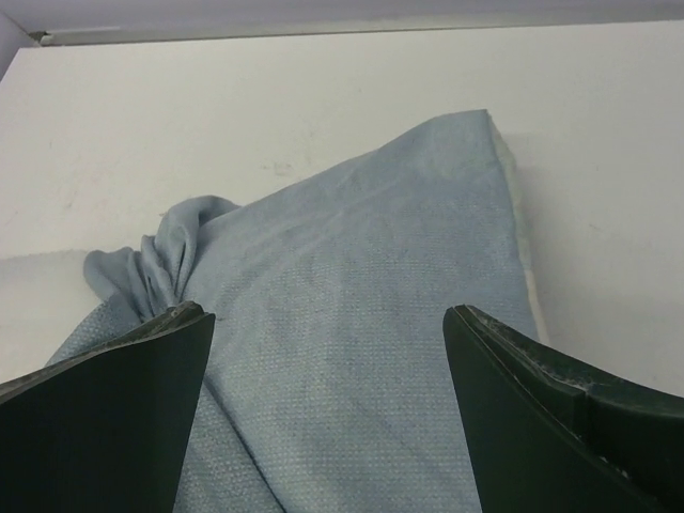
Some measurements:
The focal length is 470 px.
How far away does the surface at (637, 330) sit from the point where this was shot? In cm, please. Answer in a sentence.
The distance between the lens and the surface at (637, 330) is 37.8 centimetres.
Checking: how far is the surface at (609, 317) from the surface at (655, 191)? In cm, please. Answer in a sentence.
The surface at (609, 317) and the surface at (655, 191) sit about 12.8 centimetres from each other.
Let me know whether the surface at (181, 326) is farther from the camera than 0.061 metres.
Yes.
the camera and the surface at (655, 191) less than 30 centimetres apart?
No.
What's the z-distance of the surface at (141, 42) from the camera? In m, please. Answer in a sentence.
The surface at (141, 42) has a depth from the camera of 0.728 metres.
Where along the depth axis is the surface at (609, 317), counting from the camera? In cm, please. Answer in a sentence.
The depth of the surface at (609, 317) is 38.7 centimetres.
